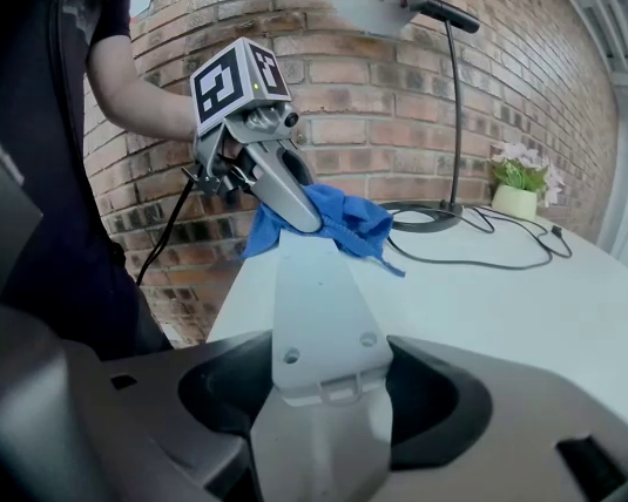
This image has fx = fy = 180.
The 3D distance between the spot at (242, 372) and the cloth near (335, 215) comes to 144 mm.
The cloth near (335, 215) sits 169 mm from the camera.
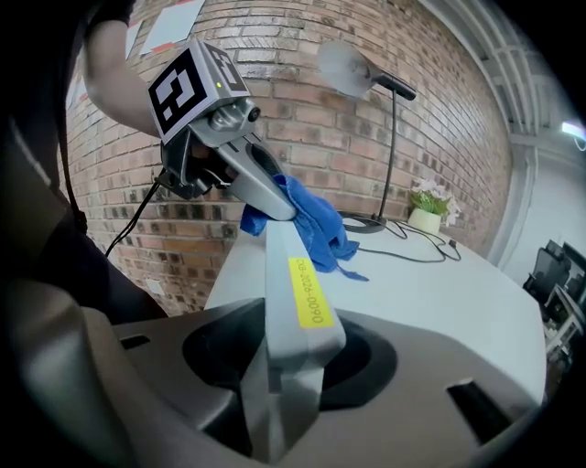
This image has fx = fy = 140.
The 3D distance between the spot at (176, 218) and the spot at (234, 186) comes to 414 mm.
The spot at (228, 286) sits 126 mm from the camera.
